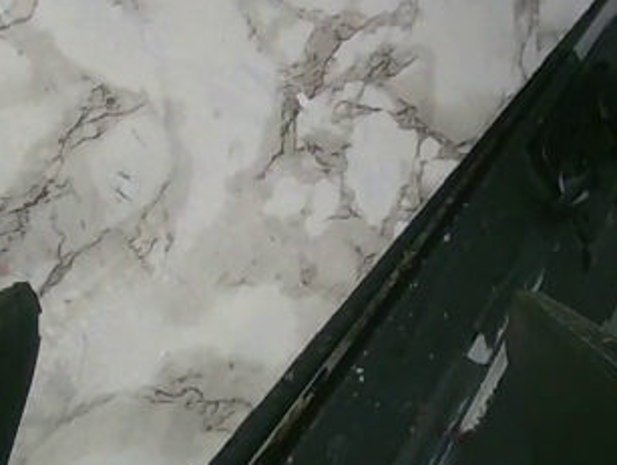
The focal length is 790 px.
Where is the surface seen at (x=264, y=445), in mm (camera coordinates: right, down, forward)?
(-15, 74, 276)

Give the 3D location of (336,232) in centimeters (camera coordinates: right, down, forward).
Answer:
(1.1, 0.0, 31.6)

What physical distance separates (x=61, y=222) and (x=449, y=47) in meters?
0.237

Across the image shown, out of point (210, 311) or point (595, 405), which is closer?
point (595, 405)

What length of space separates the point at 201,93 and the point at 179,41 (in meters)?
0.020

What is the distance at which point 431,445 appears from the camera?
330 millimetres

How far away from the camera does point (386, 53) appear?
0.360 metres

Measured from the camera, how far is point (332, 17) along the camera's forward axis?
1.107 ft

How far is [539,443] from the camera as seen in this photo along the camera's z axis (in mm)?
133

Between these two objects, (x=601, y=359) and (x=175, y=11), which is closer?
(x=601, y=359)

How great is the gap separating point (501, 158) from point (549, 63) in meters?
0.095

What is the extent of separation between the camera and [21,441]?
0.703ft

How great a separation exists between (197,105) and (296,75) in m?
0.054

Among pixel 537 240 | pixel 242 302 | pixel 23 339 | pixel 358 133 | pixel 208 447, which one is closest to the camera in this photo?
pixel 23 339

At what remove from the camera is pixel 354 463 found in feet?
0.988

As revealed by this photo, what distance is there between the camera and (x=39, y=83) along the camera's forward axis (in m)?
0.236

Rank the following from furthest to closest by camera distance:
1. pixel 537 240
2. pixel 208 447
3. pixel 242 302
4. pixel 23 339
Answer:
pixel 537 240, pixel 242 302, pixel 208 447, pixel 23 339

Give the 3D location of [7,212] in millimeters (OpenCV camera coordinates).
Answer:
(-86, -6, 222)

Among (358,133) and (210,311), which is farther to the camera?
(358,133)

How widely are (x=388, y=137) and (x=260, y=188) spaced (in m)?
0.083

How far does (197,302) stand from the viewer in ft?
0.863

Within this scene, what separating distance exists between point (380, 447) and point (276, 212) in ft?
0.335

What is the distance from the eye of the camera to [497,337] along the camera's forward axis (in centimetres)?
38.2
